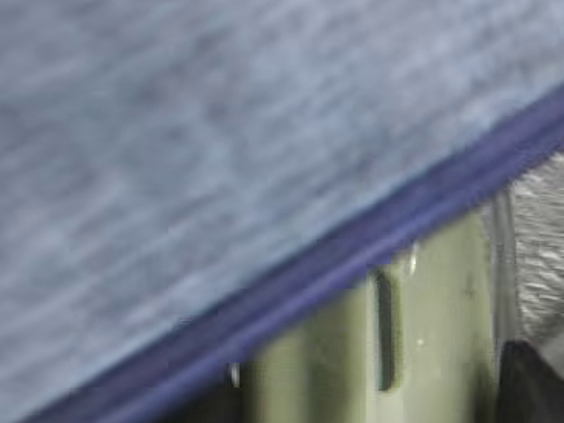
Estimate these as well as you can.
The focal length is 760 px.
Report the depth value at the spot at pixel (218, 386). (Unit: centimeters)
10.2 cm
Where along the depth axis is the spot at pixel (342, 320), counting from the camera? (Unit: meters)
0.096 m
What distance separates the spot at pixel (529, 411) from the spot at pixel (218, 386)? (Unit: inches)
1.6 in
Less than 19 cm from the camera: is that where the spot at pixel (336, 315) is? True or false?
true
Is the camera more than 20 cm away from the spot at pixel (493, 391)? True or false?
false
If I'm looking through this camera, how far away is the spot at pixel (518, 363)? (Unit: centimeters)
10.5 cm
